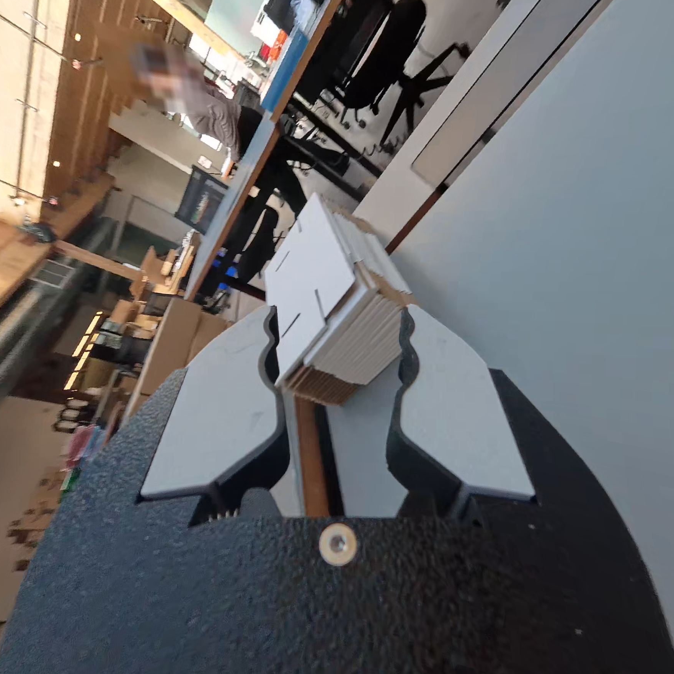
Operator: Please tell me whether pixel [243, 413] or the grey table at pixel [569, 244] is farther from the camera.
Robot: Between pixel [243, 413] and the grey table at pixel [569, 244], the object deeper in the scene is the grey table at pixel [569, 244].
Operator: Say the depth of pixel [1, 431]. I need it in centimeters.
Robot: Along the camera's viewing axis, pixel [1, 431] is 505.6cm out.
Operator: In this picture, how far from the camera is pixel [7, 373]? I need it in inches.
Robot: In camera coordinates, pixel [7, 373] has a depth of 192.1in.
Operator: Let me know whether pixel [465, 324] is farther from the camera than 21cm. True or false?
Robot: true
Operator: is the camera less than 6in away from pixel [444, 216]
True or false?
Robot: false
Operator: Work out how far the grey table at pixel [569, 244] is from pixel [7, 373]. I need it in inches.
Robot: The straight-line distance between the grey table at pixel [569, 244] and pixel [7, 373] is 279.0in.
